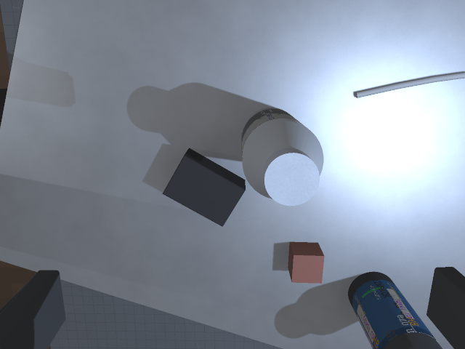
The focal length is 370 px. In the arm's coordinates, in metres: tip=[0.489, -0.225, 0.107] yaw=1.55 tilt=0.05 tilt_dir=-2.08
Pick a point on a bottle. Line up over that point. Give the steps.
Bottle: at (282, 156)
Where the gripper would land: (243, 166)
Gap right in the picture ≈ 0.021 m
Gap up in the picture ≈ 0.020 m
Picture right, in the arm's axes = (cos(yaw), sin(yaw)) = (cos(1.55), sin(1.55)) = (0.021, 1.000)
Picture up, in the arm's axes = (-sin(yaw), cos(yaw)) = (-1.000, 0.021)
Move = gap right × picture right + gap up × picture up = 0.021 × (0.021, 1.000) + 0.020 × (-1.000, 0.021) = (-0.020, 0.021) m
Goal = tip + move = (0.489, -0.225) + (-0.020, 0.021) = (0.469, -0.204) m
Distance to move = √((-0.020)² + 0.021²) = 0.029 m
Already lined up (within 0.02 m)? 0.029 ≥ 0.02, so no
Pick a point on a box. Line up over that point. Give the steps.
Box: at (205, 187)
Where the gripper would land: (243, 166)
Gap right in the picture ≈ -0.031 m
Gap up in the picture ≈ -0.031 m
Picture right, in the arm's axes = (cos(yaw), sin(yaw)) = (cos(1.55), sin(1.55)) = (0.021, 1.000)
Picture up, in the arm's axes = (-sin(yaw), cos(yaw)) = (-1.000, 0.021)
Move = gap right × picture right + gap up × picture up = -0.031 × (0.021, 1.000) + (-0.031) × (-1.000, 0.021) = (0.030, -0.032) m
Goal = tip + move = (0.489, -0.225) + (0.030, -0.032) = (0.519, -0.257) m
Distance to move = √(0.030² + (-0.032)²) = 0.044 m
Already lined up (within 0.02 m)? 0.044 ≥ 0.02, so no
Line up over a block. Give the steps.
Block: at (305, 262)
Where the gripper would land: (243, 166)
Gap right in the picture ≈ 0.059 m
Gap up in the picture ≈ -0.105 m
Picture right, in the arm's axes = (cos(yaw), sin(yaw)) = (cos(1.55), sin(1.55)) = (0.021, 1.000)
Picture up, in the arm's axes = (-sin(yaw), cos(yaw)) = (-1.000, 0.021)
Move = gap right × picture right + gap up × picture up = 0.059 × (0.021, 1.000) + (-0.105) × (-1.000, 0.021) = (0.106, 0.057) m
Goal = tip + move = (0.489, -0.225) + (0.106, 0.057) = (0.595, -0.168) m
Distance to move = √(0.106² + 0.057²) = 0.120 m
Already lined up (within 0.02 m)? 0.120 ≥ 0.02, so no
